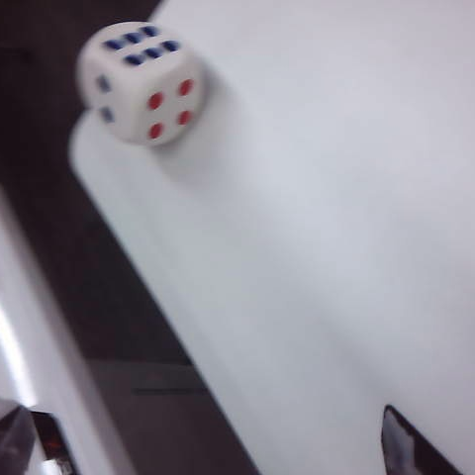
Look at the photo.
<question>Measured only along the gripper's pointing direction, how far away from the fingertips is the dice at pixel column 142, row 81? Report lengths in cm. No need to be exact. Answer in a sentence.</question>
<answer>Ignoring sideways offset, the dice at pixel column 142, row 81 is ahead of the fingertips along the approach axis by 32 cm.</answer>
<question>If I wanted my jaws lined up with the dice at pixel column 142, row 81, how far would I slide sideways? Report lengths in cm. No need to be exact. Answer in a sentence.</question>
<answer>Lining my fingers up with the dice at pixel column 142, row 81 takes a sideways move of 8 cm to the left.</answer>
